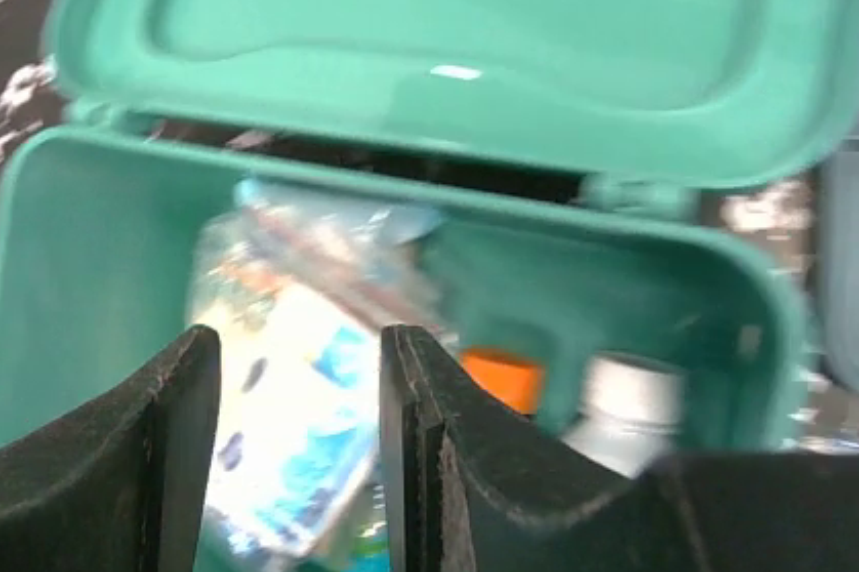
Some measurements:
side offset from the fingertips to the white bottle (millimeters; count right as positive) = +97
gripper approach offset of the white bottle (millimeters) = 32
